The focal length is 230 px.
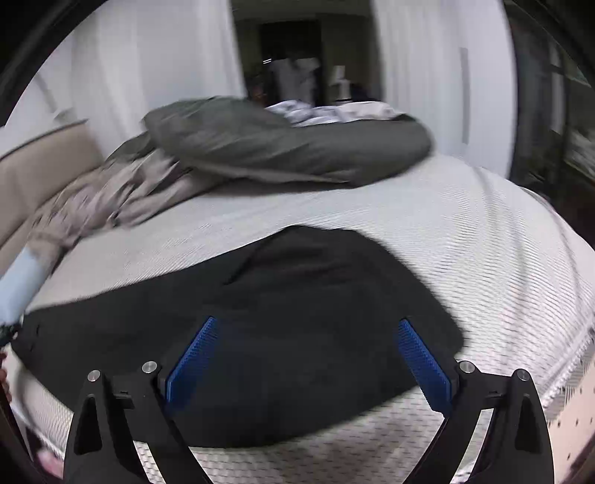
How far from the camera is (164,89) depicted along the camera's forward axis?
3.826 feet

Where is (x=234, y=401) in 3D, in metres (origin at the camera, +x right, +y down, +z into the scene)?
(-0.059, 0.125, 0.158)

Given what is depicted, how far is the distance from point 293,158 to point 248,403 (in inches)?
19.95

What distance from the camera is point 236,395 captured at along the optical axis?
0.162m

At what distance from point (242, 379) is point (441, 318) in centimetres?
19.9

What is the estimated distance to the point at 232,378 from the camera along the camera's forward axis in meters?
0.176

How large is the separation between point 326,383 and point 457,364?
12.7 cm

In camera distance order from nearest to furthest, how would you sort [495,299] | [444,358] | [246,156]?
[444,358] → [495,299] → [246,156]

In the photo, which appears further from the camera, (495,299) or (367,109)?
(367,109)

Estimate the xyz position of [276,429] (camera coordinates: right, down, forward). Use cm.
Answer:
(-2.2, 13.5, 13.6)

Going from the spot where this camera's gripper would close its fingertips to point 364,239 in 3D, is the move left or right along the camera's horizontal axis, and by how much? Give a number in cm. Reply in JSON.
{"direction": "right", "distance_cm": 8.2}

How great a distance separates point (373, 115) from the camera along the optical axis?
1.070 metres

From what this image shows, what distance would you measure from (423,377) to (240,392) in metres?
0.152

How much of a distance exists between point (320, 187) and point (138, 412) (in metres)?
0.579

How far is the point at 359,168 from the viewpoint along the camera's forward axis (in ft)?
1.728

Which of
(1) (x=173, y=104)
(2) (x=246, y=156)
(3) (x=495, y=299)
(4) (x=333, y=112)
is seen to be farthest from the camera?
(4) (x=333, y=112)

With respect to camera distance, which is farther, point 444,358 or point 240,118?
point 240,118

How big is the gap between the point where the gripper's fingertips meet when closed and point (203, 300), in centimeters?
21.3

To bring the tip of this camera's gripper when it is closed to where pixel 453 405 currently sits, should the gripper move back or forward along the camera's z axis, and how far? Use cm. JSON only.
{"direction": "back", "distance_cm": 7.9}

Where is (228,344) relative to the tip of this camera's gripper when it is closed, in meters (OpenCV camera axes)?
(-0.079, 0.056, 0.083)

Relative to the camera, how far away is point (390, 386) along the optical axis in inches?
6.11

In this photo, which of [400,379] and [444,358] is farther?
[400,379]

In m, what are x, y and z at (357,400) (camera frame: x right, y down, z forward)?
(0.042, 0.117, 0.151)

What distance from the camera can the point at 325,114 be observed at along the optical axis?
1080 mm

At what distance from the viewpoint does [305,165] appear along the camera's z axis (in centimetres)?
52.6

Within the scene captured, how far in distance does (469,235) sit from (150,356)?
0.514m

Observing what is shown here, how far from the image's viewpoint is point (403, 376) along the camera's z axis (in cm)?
16.0
